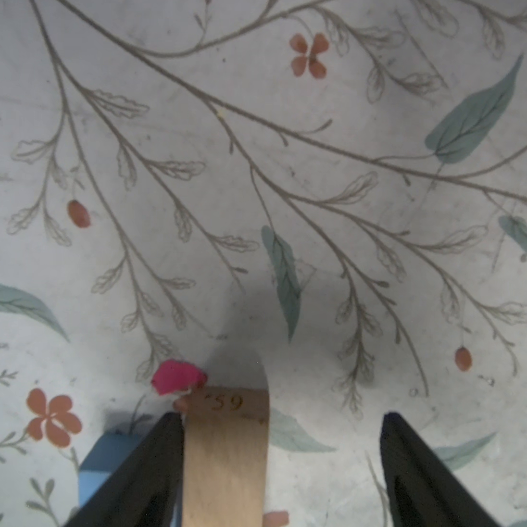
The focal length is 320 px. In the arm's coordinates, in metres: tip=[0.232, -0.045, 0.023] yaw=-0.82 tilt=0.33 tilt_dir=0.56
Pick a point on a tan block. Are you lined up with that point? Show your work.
Tan block: pixel (226, 456)
Spot straight below the gripper: (278, 401)
Gap right in the image ≈ -0.016 m
Gap up in the image ≈ -0.006 m
Image right, in the arm's axes = (cos(yaw), sin(yaw)) = (cos(-0.82), sin(-0.82)) = (0.682, -0.731)
Image up, in the arm's axes = (-sin(yaw), cos(yaw)) = (0.731, 0.682)
Move = gap right × image right + gap up × image up = -0.016 × (0.682, -0.731) + (-0.006) × (0.731, 0.682) = (-0.015, 0.008) m
Goal = tip + move = (0.232, -0.045) + (-0.015, 0.008) = (0.217, -0.037) m
Distance to move = √((-0.015)² + 0.008²) = 0.017 m
Lined up (within 0.02 m)? 0.017 < 0.02, so yes
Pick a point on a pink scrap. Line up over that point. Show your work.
Pink scrap: pixel (176, 377)
Spot straight below the gripper: (278, 401)
Gap right in the image ≈ -0.033 m
Gap up in the image ≈ 0.009 m
Image right, in the arm's axes = (cos(yaw), sin(yaw)) = (cos(-0.82), sin(-0.82)) = (0.682, -0.731)
Image up, in the arm's axes = (-sin(yaw), cos(yaw)) = (0.731, 0.682)
Move = gap right × image right + gap up × image up = -0.033 × (0.682, -0.731) + 0.009 × (0.731, 0.682) = (-0.016, 0.030) m
Goal = tip + move = (0.232, -0.045) + (-0.016, 0.030) = (0.216, -0.015) m
Distance to move = √((-0.016)² + 0.030²) = 0.034 m
Already lined up (within 0.02 m)? 0.034 ≥ 0.02, so no
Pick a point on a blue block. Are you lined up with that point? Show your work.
Blue block: pixel (98, 461)
Spot straight below the gripper: (278, 401)
Gap right in the image ≈ -0.055 m
Gap up in the image ≈ -0.010 m
Image right, in the arm's axes = (cos(yaw), sin(yaw)) = (cos(-0.82), sin(-0.82)) = (0.682, -0.731)
Image up, in the arm's axes = (-sin(yaw), cos(yaw)) = (0.731, 0.682)
Move = gap right × image right + gap up × image up = -0.055 × (0.682, -0.731) + (-0.010) × (0.731, 0.682) = (-0.045, 0.033) m
Goal = tip + move = (0.232, -0.045) + (-0.045, 0.033) = (0.187, -0.012) m
Distance to move = √((-0.045)² + 0.033²) = 0.056 m
Lined up (within 0.02 m)? 0.056 ≥ 0.02, so no
